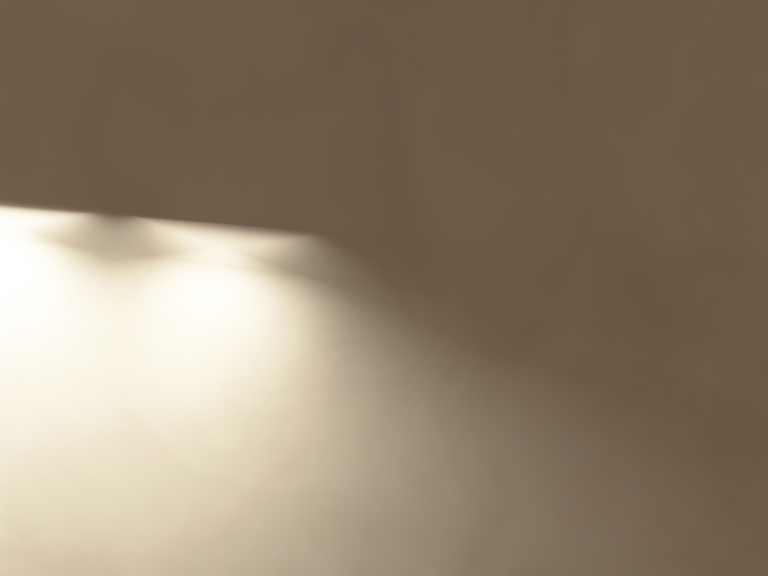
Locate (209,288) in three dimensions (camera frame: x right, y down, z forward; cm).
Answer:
(-43.2, 0.1, 152.4)

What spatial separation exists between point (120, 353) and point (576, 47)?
4.455 feet

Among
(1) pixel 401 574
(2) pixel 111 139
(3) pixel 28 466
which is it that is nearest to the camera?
(2) pixel 111 139

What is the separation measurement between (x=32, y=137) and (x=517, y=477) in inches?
58.50

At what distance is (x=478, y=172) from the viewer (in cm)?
154.3

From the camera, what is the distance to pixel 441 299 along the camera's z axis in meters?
1.58

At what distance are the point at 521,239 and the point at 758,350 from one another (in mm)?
745

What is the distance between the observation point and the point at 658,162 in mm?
1583

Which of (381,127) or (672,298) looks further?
(672,298)

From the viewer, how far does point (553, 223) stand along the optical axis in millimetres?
1581

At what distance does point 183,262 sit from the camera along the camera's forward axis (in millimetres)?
1508

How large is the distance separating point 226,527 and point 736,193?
1.60 metres

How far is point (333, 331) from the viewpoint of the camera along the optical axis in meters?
1.57

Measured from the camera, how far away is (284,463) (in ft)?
5.28

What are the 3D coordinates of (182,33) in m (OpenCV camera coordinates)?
(-0.468, -0.591, 1.430)

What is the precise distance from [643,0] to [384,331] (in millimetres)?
1041

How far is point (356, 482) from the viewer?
1.64m

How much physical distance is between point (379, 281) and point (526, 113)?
0.56 m

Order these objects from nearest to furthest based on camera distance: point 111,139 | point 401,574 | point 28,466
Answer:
point 111,139, point 28,466, point 401,574

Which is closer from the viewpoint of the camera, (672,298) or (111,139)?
(111,139)

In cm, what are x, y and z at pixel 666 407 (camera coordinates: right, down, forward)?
(77.5, 32.8, 168.9)

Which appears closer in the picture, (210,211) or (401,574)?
(210,211)

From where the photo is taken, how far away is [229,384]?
5.134 ft
